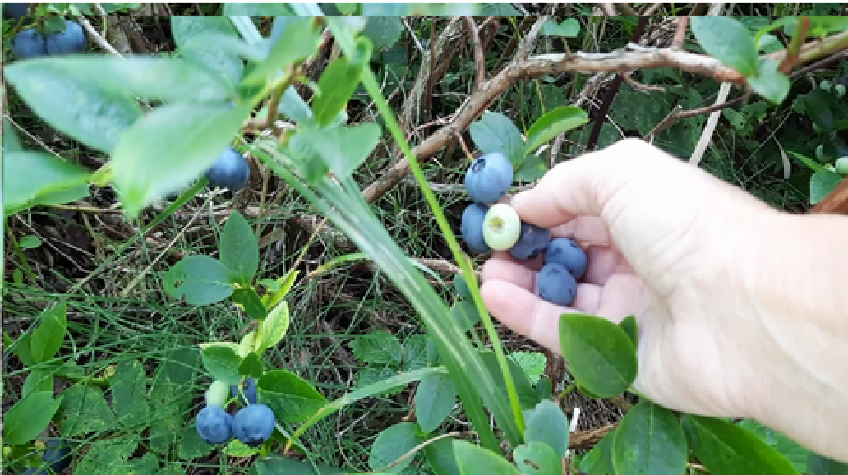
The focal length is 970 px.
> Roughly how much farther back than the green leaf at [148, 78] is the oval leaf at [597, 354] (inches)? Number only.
3.0
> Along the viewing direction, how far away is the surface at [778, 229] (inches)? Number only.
11.2
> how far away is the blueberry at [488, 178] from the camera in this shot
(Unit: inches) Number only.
11.3
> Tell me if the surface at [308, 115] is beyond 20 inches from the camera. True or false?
False
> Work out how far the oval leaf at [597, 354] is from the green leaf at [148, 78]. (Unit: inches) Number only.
5.6
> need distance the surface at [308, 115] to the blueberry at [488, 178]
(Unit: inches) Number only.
3.3
